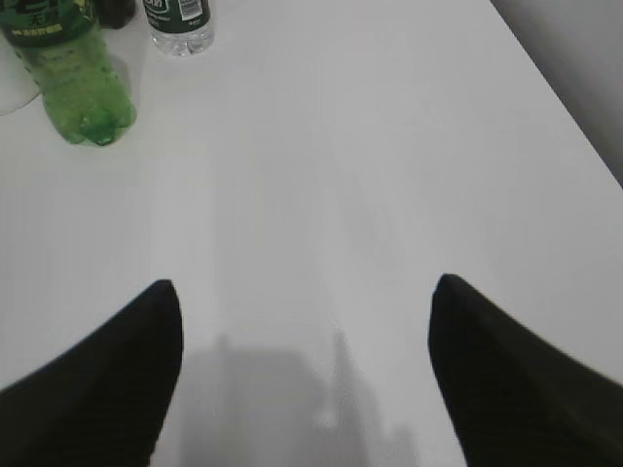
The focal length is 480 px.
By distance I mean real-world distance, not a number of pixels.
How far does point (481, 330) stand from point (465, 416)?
22 millimetres

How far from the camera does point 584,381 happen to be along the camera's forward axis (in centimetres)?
7.4

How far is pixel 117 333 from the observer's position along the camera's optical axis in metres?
0.091

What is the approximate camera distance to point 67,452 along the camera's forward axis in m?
0.067

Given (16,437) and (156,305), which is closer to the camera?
(16,437)

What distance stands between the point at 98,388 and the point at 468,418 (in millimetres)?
71

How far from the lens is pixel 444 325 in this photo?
109 millimetres

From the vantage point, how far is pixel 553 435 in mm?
65

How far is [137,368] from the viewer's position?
0.094 m

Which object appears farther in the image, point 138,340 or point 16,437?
point 138,340

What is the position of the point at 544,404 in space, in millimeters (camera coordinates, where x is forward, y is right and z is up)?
(68, 33, -27)

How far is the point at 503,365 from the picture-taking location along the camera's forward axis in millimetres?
81

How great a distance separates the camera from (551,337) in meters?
0.293

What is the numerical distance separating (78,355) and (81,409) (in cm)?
1.5

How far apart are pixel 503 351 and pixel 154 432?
73 millimetres

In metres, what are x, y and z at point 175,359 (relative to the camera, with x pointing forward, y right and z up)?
(0.115, -0.033, -0.034)

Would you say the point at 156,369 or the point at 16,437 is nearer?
the point at 16,437
